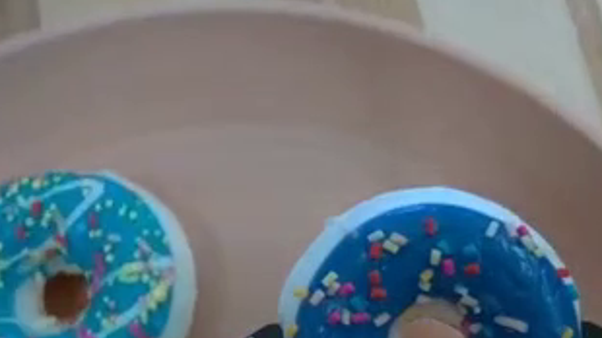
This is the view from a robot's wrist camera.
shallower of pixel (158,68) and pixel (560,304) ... pixel (560,304)
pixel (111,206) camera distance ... 4.3 in
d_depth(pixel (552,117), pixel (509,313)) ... 0.9 in
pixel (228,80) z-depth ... 4.7 in
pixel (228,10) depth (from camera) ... 4.6 in
